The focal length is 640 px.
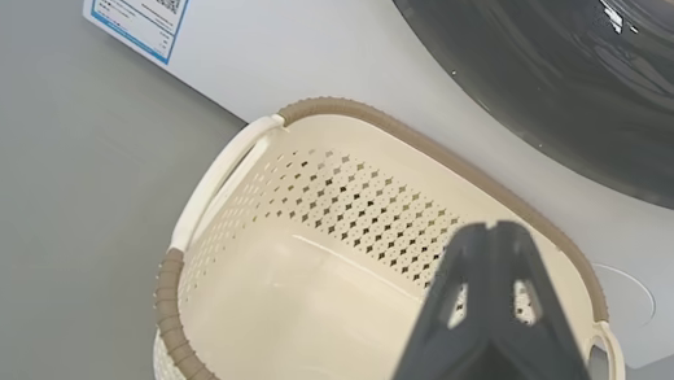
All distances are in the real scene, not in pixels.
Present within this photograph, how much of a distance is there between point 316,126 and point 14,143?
0.205 m

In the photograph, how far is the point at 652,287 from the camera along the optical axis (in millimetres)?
482

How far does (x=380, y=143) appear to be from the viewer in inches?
17.94

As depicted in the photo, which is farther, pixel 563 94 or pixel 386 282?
pixel 386 282

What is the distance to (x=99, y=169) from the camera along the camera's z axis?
503 millimetres

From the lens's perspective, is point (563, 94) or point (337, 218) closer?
point (563, 94)

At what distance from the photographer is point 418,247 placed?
0.522 metres

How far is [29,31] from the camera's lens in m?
0.532

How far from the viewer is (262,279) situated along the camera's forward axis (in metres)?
0.511

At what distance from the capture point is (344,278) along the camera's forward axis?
1.755 ft

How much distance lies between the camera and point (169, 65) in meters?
0.525

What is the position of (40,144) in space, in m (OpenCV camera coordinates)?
(-0.197, -0.033, 0.496)

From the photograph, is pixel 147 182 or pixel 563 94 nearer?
pixel 563 94

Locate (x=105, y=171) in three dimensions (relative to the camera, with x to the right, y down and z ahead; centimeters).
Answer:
(-15.8, -1.5, 50.5)

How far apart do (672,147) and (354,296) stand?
28.7 centimetres

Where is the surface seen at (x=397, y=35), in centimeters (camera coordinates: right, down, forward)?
(3.8, -9.9, 40.6)

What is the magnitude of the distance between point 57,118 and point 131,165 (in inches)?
2.34

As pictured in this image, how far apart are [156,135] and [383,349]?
24.1 centimetres

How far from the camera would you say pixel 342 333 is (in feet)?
1.695

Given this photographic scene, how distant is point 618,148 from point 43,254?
0.366 metres

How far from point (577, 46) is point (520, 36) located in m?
0.032
